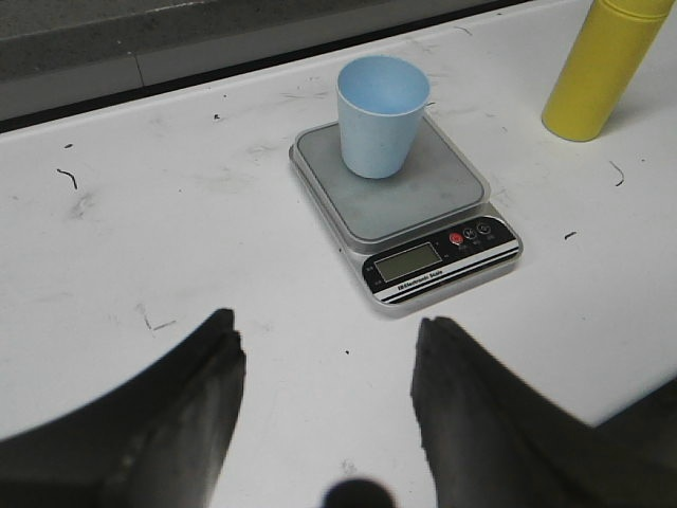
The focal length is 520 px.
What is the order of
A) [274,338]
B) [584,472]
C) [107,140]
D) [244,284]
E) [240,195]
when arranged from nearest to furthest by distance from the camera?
[584,472] → [274,338] → [244,284] → [240,195] → [107,140]

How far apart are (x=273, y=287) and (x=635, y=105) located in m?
0.474

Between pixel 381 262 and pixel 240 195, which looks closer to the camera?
pixel 381 262

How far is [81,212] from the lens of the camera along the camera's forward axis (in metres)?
0.469

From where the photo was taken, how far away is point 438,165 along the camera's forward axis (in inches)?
18.72

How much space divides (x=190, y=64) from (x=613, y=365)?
0.500m

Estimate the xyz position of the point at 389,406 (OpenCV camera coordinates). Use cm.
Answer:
(3.6, 12.7, 37.4)

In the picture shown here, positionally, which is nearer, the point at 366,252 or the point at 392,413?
the point at 392,413

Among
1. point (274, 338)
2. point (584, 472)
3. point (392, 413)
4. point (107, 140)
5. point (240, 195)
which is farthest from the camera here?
point (107, 140)

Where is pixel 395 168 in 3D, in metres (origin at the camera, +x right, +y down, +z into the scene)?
(0.049, -0.054, 0.455)

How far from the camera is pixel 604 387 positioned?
15.35 inches

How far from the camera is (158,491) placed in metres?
0.073

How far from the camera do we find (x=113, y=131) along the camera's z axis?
0.533m

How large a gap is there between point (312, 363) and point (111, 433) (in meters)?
0.330

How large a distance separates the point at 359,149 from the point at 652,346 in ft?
0.922

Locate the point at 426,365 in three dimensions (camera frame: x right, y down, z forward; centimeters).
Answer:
(1.9, 3.0, 11.5)

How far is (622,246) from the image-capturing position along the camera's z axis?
476 millimetres

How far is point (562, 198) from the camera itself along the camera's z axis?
509 millimetres

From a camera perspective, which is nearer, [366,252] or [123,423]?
[123,423]

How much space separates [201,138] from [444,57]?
317 mm

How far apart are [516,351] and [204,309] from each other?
0.247 meters

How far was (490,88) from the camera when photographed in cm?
61.1

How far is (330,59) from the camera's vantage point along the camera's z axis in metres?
0.629
